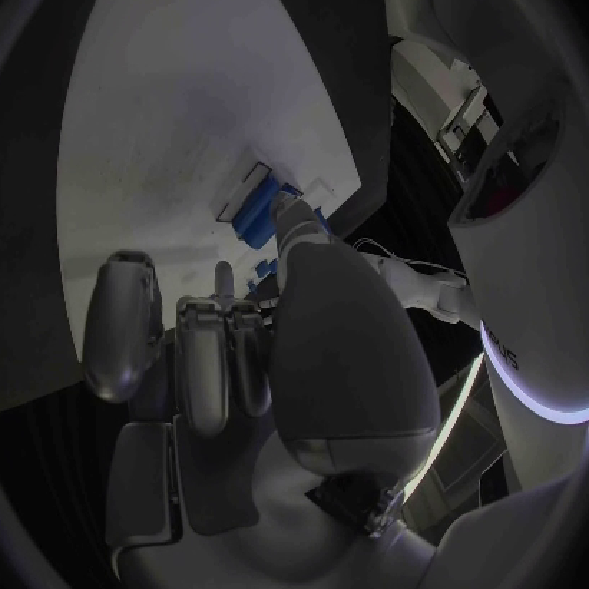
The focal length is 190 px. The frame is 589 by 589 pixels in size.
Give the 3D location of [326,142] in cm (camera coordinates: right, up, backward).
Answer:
(3.5, 12.3, -17.3)

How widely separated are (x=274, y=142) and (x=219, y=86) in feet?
0.217

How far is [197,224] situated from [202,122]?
0.084 metres

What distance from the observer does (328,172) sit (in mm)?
225

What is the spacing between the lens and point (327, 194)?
255 mm

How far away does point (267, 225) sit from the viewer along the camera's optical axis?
0.178 m

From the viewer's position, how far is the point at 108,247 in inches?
3.98

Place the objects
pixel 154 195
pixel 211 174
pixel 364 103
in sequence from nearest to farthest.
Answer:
1. pixel 154 195
2. pixel 211 174
3. pixel 364 103

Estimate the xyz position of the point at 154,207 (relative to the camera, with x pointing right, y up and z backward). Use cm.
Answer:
(-10.1, 5.0, -11.0)

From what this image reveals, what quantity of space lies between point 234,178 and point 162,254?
9.0 centimetres

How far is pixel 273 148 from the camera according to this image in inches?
5.57

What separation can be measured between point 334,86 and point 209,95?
100 millimetres

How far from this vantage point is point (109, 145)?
0.188ft

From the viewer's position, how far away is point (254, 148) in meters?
0.130

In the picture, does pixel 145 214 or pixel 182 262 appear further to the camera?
pixel 182 262

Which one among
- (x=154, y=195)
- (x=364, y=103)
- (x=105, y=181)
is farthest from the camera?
(x=364, y=103)

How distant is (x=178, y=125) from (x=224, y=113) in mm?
29

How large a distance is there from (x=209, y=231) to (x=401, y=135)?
1412 millimetres

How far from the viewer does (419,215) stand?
1053 mm

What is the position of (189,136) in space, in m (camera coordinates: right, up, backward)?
(-0.062, 0.077, -0.090)

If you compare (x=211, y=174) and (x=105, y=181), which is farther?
(x=211, y=174)

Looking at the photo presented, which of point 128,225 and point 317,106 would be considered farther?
point 317,106

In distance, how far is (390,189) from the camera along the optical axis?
1072mm
